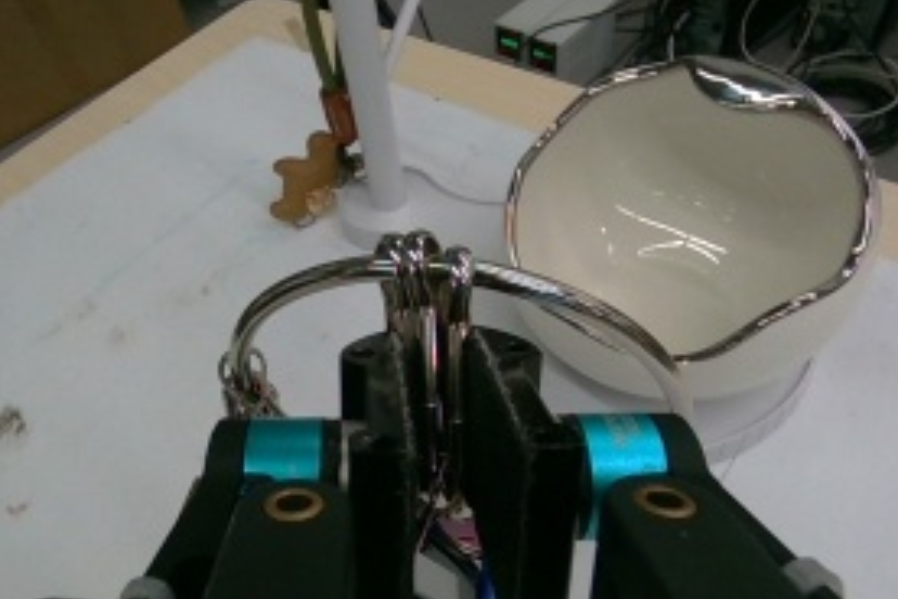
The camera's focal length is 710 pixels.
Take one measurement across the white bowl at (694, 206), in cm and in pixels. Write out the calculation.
Actual size ≈ 13.1 cm
Edge pixels: (571, 109), (849, 314)
Apparent size = √((849 - 571)² + (314 - 109)²) = 345 px
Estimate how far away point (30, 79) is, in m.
1.719
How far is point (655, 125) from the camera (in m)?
0.297
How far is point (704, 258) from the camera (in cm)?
32.0
